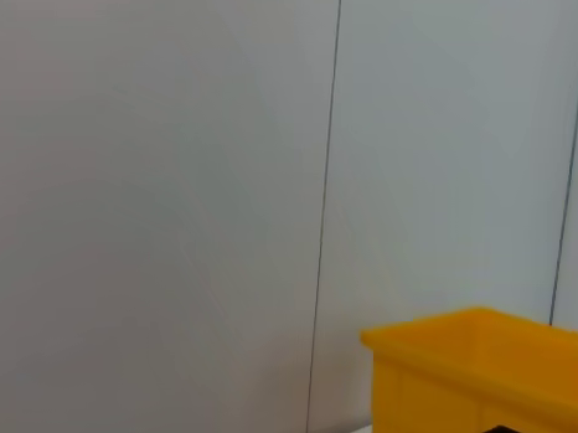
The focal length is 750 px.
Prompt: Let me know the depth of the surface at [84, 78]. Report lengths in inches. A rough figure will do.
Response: 17 inches

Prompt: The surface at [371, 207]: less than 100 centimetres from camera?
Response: Yes

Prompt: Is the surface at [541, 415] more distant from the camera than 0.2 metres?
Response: Yes

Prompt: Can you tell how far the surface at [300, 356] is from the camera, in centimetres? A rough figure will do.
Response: 59 centimetres

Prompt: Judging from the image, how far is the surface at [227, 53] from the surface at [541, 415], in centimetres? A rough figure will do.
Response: 29 centimetres

